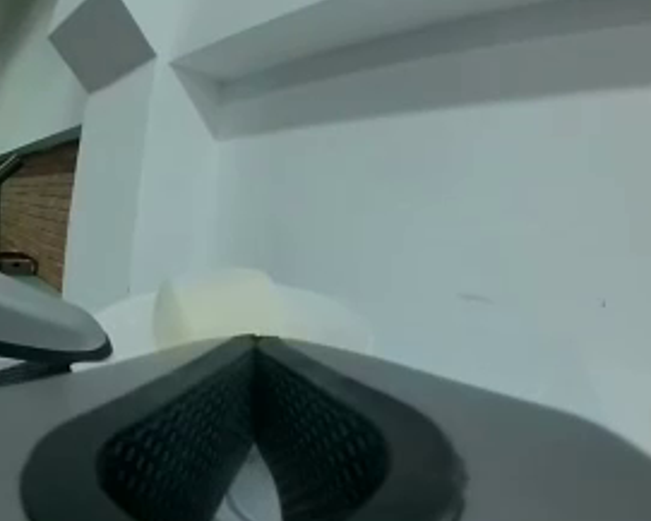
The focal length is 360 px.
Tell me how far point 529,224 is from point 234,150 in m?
0.619

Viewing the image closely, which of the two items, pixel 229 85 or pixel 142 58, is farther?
pixel 229 85

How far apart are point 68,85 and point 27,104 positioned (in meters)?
0.696

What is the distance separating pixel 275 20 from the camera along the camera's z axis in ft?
1.712

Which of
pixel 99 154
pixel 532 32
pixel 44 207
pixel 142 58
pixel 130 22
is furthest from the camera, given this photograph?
pixel 44 207

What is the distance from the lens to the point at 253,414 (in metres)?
0.117

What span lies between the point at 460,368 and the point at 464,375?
0.51 inches

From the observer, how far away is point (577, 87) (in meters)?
0.444

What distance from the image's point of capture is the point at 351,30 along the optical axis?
558mm

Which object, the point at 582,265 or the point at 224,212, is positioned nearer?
the point at 582,265

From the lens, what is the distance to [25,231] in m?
1.820

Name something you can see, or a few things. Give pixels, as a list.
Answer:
- food [222, 303]

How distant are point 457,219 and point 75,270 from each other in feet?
3.036

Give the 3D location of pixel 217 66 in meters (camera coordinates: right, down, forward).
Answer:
(-0.239, -0.434, 0.710)

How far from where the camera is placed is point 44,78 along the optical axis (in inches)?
53.71

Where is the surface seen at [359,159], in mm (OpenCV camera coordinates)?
(63, -177, 634)

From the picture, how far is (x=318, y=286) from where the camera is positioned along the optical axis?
0.688 meters

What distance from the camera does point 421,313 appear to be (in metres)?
0.594
